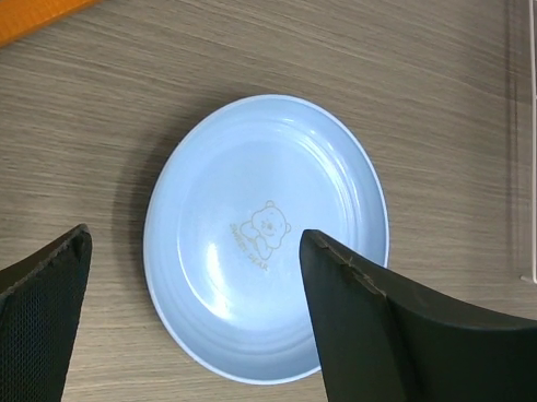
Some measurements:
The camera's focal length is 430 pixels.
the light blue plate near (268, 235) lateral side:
right
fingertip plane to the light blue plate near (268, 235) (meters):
0.091
